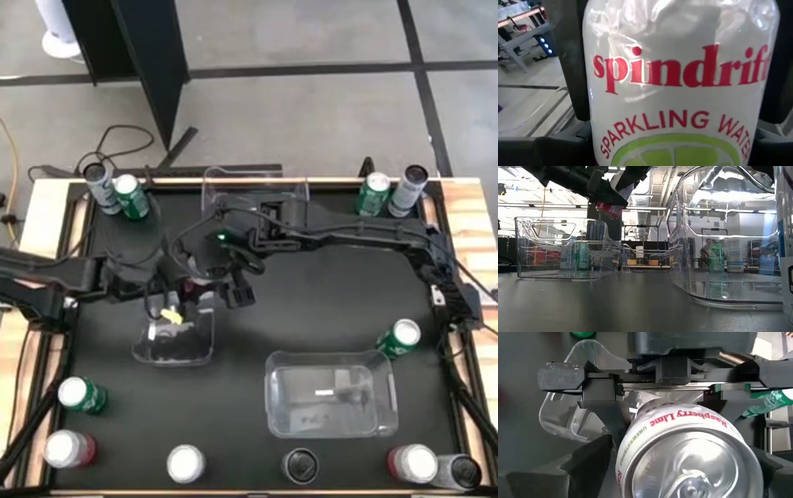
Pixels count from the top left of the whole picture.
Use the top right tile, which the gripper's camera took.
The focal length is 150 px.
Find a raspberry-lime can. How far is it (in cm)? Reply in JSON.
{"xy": [679, 87], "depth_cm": 4.8}
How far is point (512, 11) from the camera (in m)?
2.506
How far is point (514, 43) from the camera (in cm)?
249.7
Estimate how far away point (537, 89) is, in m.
2.170
